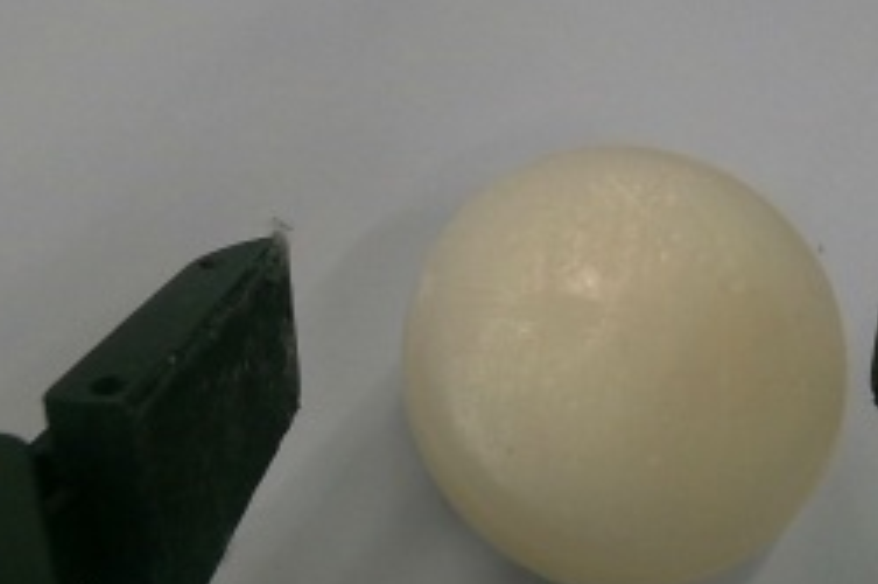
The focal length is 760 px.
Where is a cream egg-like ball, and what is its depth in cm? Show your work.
Location: (627, 361)
Edges: (407, 370), (844, 370)
Apparent size = 844 - 407 = 437 px
Actual size ≈ 6.3 cm
Distance from the camera = focal length * actual size / apparent size = 760 * 6.3 / 437 = 11.0 cm
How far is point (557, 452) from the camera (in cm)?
10.2
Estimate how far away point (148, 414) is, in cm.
6.5
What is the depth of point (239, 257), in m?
0.09
